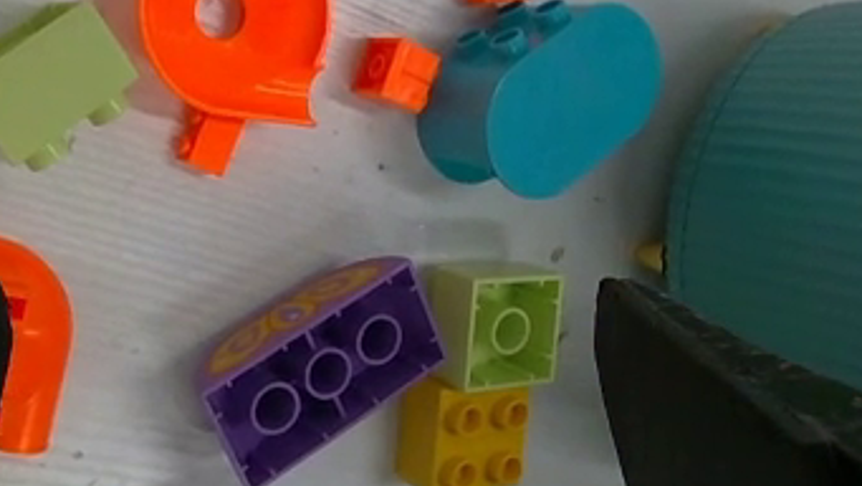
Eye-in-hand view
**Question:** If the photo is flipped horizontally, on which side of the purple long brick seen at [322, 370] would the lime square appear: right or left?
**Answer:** Left.

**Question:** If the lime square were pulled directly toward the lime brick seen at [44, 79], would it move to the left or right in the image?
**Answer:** Left.

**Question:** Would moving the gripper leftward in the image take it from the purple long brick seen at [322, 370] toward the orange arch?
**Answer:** Yes.

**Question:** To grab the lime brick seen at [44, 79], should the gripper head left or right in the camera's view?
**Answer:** Left.

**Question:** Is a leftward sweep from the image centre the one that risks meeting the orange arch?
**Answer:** Yes.

